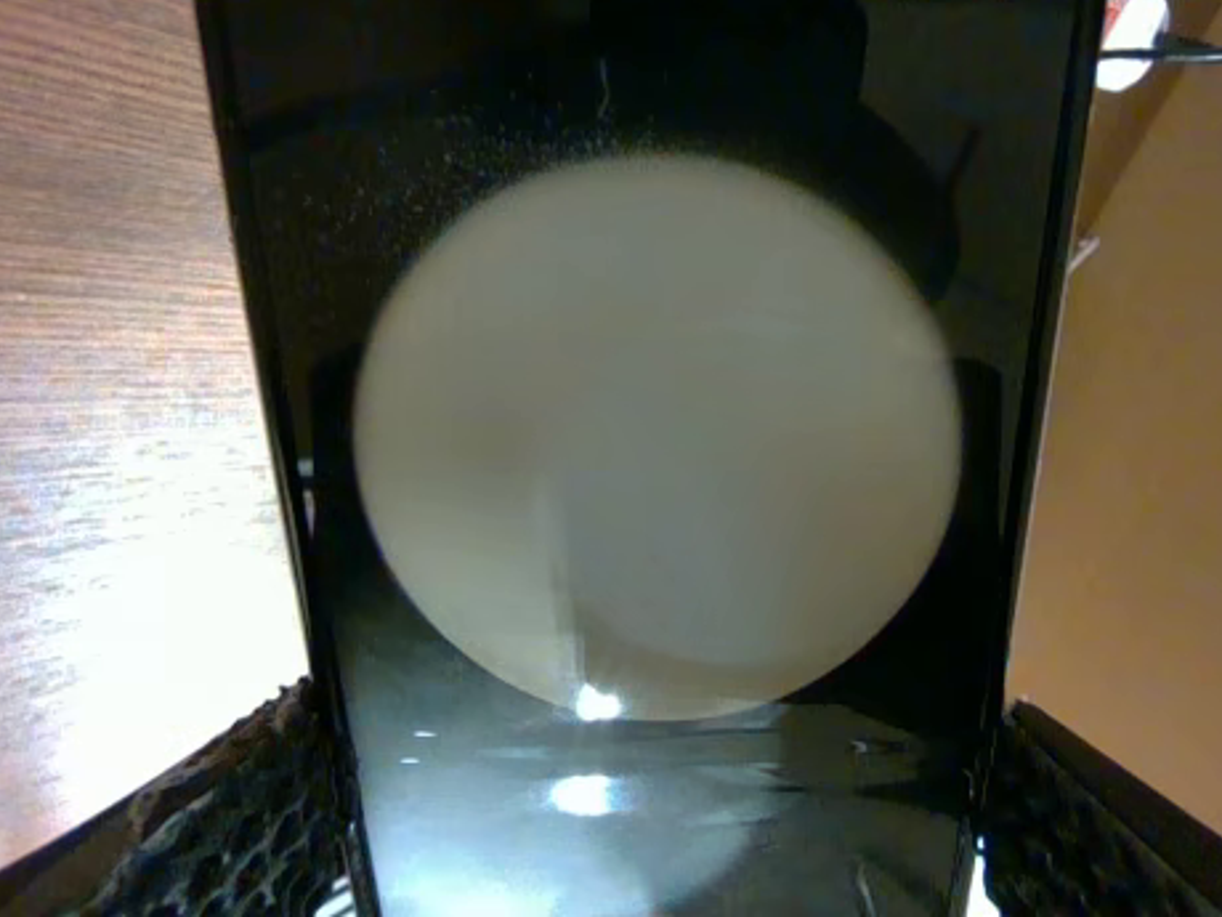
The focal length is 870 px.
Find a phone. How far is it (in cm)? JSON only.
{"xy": [423, 81], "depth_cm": 7.7}
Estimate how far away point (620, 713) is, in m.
0.098
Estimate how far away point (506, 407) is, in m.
0.085
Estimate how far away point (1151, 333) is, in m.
0.770
